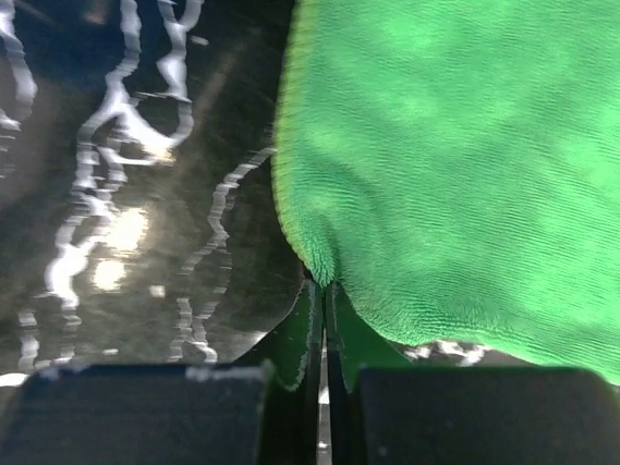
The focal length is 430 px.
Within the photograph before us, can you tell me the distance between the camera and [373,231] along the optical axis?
0.472 feet

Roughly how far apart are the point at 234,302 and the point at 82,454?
0.405 ft

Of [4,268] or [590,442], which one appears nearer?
[590,442]

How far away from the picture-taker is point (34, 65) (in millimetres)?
133

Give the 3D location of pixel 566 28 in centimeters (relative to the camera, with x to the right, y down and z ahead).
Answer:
(8.1, -6.4, 13.0)

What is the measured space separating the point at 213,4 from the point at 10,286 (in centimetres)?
11.6

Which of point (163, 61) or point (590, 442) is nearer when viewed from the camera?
point (590, 442)

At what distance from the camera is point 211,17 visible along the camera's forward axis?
0.13m

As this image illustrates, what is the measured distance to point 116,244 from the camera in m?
0.15

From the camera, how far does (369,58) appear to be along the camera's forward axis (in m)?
0.13

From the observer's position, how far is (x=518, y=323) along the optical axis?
0.15m

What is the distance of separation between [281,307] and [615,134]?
0.13m

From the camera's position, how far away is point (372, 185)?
0.14m

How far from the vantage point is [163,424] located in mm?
32

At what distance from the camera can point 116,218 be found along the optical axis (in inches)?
5.71

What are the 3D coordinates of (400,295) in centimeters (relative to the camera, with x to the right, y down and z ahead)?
(3.2, 2.2, 14.8)

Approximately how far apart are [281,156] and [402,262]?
55mm

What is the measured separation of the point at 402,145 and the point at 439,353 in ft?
0.27

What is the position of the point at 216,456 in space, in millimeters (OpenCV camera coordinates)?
(-7, 16, 30)

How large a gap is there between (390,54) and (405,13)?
0.01 meters
